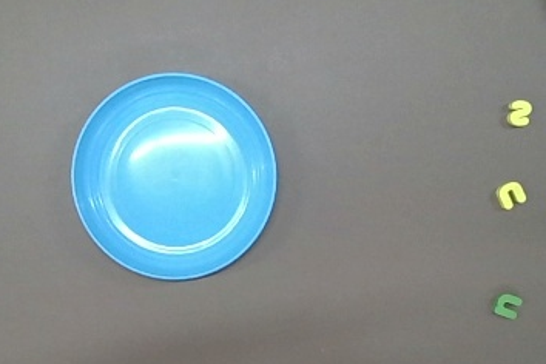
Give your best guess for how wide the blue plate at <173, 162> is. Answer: 7.7 inches.
